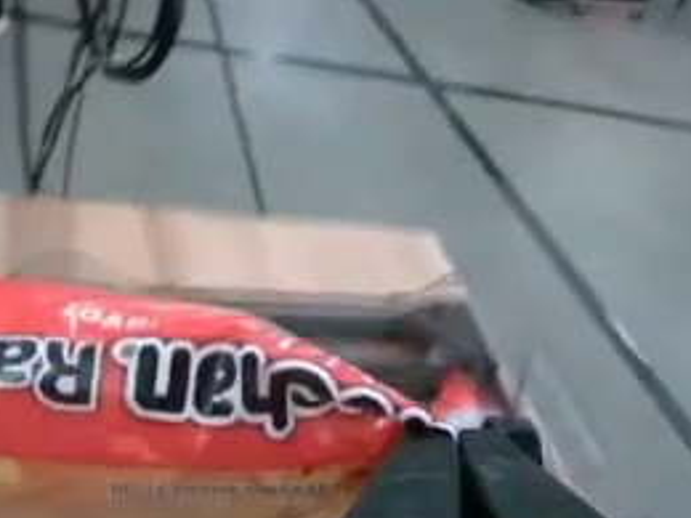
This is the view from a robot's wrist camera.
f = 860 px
Q1. Where along the depth axis is the point at (51, 476), counting from the camera, in m?
A1. The camera is 0.11 m from the point at (51, 476).

Q2. Where along the depth axis is the point at (421, 431), counting from the camera, in m?
A2. The camera is 0.11 m from the point at (421, 431).

Q3. Where along the depth axis is the point at (184, 184), counting from the camera, in m?
A3. The camera is 2.15 m from the point at (184, 184).

Q4. Where along the depth axis is the point at (54, 405), counting from the camera, in m?
A4. The camera is 0.11 m from the point at (54, 405).

